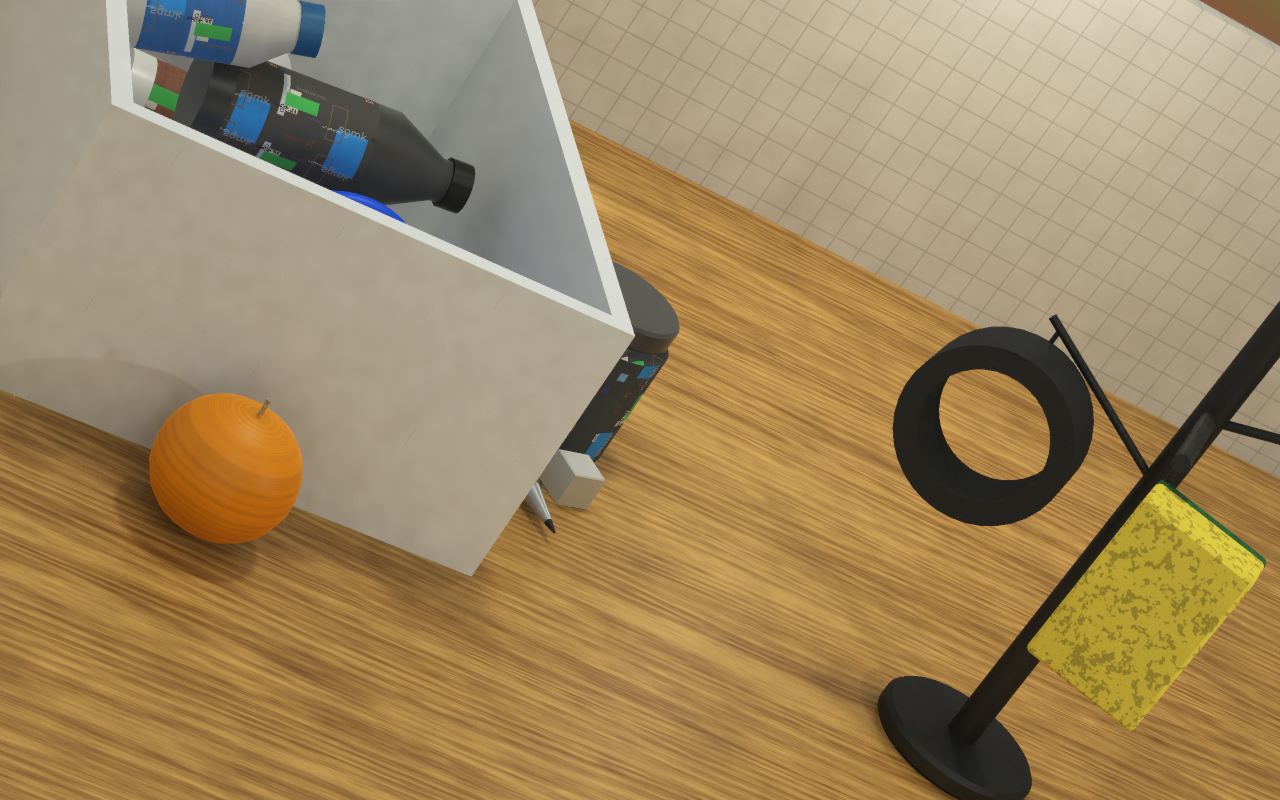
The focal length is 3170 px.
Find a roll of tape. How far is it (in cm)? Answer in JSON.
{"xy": [954, 477], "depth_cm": 178.9}
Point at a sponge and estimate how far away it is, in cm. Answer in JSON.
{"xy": [1147, 605], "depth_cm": 156.3}
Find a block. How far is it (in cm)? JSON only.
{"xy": [572, 479], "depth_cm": 182.7}
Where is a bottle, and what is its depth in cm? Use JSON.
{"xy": [227, 29], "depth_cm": 172.3}
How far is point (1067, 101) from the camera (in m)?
2.377
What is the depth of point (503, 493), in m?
1.687
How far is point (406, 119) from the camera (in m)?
1.816
